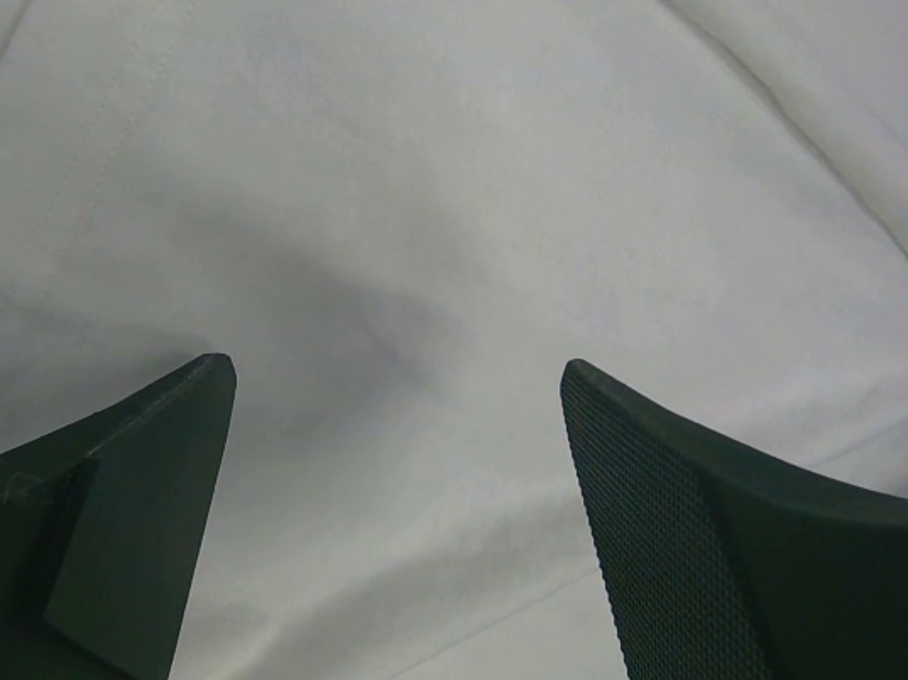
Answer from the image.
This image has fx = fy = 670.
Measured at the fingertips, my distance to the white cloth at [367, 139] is 6 centimetres.
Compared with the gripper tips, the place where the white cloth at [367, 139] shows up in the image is higher.
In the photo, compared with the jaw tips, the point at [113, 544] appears lower.
